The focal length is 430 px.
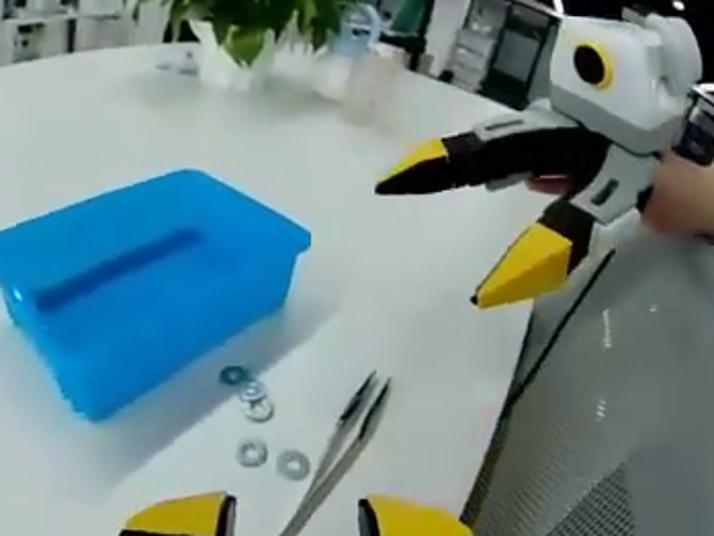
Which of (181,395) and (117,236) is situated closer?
(181,395)

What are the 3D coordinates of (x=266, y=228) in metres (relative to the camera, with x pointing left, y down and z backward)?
(0.059, -0.027, -0.281)

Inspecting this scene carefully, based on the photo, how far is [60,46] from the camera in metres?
2.514

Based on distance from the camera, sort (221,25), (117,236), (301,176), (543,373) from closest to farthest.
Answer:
1. (117,236)
2. (543,373)
3. (301,176)
4. (221,25)

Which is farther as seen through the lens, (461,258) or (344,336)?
(461,258)

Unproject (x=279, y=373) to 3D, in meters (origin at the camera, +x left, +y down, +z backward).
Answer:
(0.044, 0.060, -0.239)

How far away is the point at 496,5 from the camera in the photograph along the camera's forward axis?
4105 mm

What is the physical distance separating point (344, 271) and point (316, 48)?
1.801 ft

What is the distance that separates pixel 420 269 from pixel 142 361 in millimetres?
251

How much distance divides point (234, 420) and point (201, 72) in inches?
29.13

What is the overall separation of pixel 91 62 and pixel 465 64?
176.33 inches

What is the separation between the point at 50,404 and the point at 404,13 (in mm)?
1965

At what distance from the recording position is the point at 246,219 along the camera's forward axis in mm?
291

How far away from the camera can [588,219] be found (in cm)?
18.7

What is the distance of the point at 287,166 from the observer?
1.581ft

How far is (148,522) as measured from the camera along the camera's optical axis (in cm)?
7.2

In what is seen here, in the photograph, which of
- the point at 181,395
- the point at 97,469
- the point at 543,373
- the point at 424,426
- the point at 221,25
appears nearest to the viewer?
the point at 97,469

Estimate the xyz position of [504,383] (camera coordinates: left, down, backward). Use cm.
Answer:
(-10.4, 7.9, -28.2)

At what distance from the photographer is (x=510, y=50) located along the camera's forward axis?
424.5 centimetres

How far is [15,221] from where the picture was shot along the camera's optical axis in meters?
0.275

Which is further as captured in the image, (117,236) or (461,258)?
(461,258)

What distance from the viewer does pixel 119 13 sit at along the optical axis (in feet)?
7.149

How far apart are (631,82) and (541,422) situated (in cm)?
21.7
